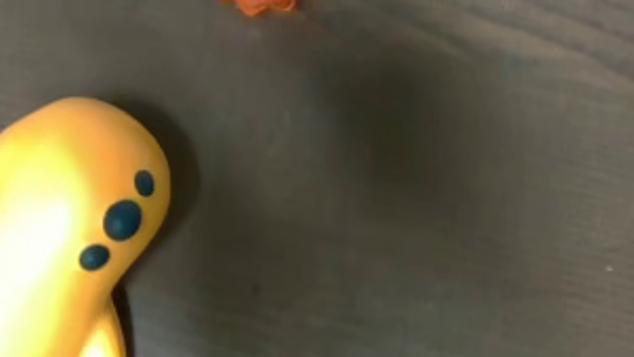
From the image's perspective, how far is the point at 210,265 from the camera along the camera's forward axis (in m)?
0.274

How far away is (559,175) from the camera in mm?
299

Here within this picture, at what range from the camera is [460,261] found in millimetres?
283

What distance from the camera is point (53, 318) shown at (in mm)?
216

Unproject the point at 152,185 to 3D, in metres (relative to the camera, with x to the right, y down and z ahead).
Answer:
(-0.055, 0.003, 0.227)

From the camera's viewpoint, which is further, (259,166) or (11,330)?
(259,166)

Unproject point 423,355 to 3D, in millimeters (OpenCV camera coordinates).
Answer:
(43, 71, 269)

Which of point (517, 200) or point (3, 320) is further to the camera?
point (517, 200)

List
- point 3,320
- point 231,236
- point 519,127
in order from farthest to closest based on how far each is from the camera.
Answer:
point 519,127
point 231,236
point 3,320

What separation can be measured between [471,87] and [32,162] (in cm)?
18.6

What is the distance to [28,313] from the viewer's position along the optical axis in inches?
8.25

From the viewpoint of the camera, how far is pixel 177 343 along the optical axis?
0.864 ft

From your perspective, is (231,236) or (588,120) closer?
(231,236)

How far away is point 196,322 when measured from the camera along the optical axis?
266mm

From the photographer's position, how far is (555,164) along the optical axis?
30.0 centimetres

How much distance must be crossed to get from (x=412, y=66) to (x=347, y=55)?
2.9 cm

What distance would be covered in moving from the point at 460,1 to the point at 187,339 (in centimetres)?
19.3

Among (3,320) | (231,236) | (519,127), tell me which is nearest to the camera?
(3,320)

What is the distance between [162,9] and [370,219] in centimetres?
13.0

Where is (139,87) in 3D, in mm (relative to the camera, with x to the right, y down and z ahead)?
(-76, -39, 296)

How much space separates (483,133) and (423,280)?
0.071 m

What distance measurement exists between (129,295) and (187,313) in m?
0.025

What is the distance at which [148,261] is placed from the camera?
273 mm
